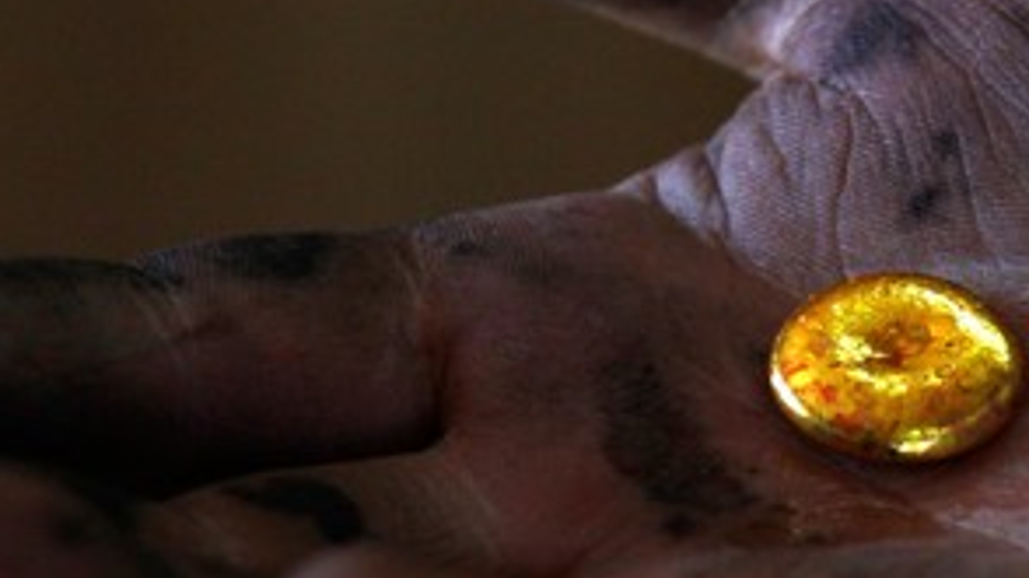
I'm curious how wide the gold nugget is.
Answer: 2.0 cm
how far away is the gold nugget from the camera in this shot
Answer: 33.3 cm
